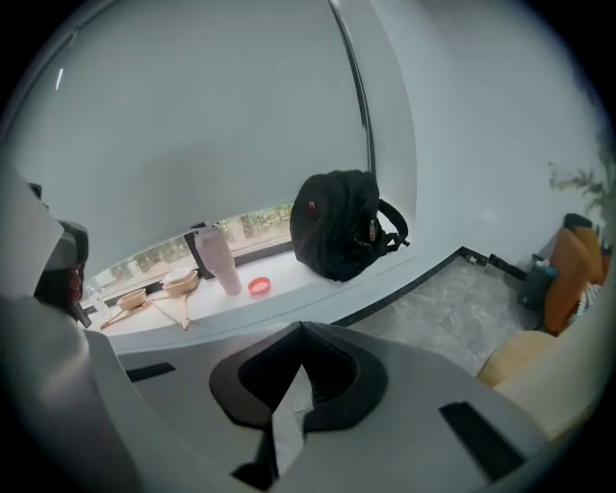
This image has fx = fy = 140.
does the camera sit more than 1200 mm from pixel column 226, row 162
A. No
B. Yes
A. No
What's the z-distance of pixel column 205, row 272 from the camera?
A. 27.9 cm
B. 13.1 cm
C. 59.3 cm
C. 59.3 cm
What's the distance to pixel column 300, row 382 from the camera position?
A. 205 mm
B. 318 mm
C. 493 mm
C. 493 mm
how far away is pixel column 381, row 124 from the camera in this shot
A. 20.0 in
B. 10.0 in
A. 20.0 in
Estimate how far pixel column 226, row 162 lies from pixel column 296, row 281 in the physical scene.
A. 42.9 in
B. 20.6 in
B. 20.6 in
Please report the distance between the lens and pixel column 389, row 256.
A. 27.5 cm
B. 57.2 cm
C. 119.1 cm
B. 57.2 cm
